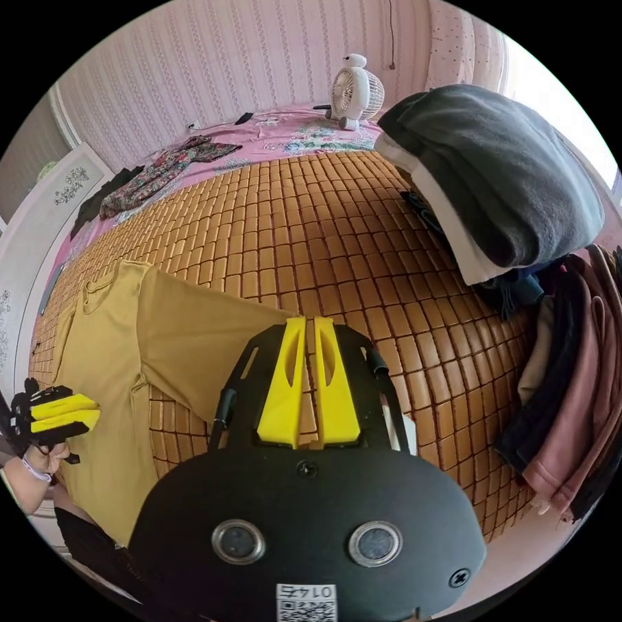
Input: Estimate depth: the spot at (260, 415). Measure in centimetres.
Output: 6.2 centimetres
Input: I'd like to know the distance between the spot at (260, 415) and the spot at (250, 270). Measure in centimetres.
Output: 20.4 centimetres
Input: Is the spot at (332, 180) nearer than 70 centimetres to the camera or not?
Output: Yes
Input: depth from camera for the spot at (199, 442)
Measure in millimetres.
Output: 150 millimetres
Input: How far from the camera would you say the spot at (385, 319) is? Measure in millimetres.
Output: 194 millimetres
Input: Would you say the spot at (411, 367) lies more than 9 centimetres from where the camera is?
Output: Yes
